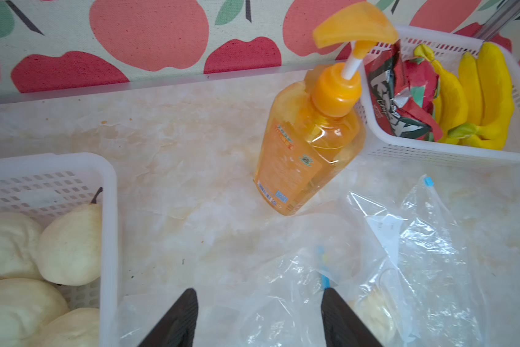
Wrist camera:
If a wipe transition reveals the image starting from the left edge, is the gripper revealed after or before the pear at (69, 245)? -> after
If you covered the half of the photo that does show the part of the white basket at (36, 186), which half would stay visible, right or left? -> right
